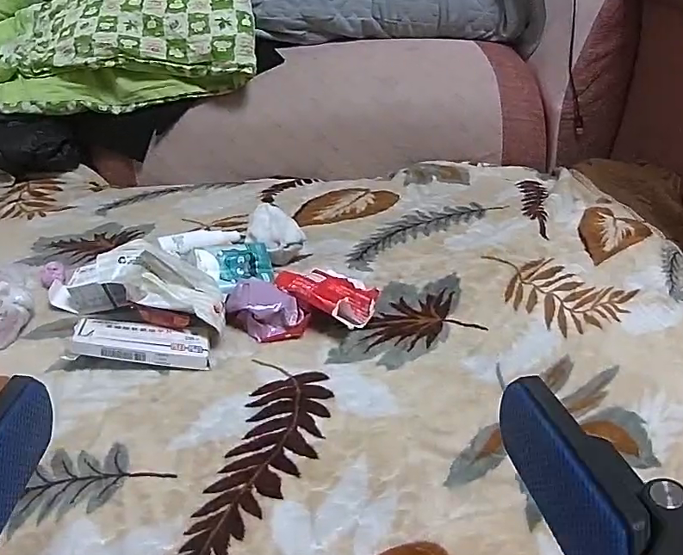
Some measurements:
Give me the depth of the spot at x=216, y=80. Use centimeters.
77.4
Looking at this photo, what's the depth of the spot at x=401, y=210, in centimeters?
69.7
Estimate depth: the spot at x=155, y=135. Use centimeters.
80.7
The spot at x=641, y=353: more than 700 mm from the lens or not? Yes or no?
no
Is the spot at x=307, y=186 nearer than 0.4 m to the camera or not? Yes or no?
no
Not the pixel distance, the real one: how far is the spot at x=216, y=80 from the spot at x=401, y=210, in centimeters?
35.9
